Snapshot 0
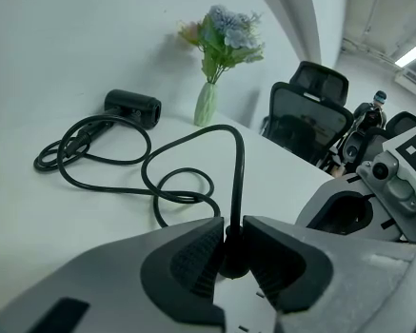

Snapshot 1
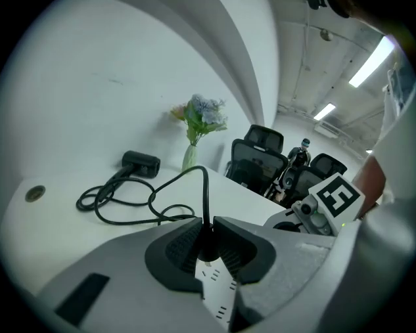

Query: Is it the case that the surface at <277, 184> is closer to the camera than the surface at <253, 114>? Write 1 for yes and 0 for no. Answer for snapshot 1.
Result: 1
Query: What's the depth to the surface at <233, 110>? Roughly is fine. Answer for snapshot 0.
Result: About 746 mm.
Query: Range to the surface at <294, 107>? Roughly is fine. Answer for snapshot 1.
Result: 2863 mm.
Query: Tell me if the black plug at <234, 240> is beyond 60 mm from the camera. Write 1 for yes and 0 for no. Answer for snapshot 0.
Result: 1
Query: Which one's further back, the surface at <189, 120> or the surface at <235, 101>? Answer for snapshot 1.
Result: The surface at <235, 101>.
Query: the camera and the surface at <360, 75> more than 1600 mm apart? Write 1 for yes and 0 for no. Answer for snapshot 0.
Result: 1
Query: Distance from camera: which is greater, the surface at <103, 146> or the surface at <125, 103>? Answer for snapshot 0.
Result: The surface at <125, 103>.
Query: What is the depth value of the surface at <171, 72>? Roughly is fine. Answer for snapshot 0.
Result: Looks like 391 mm.
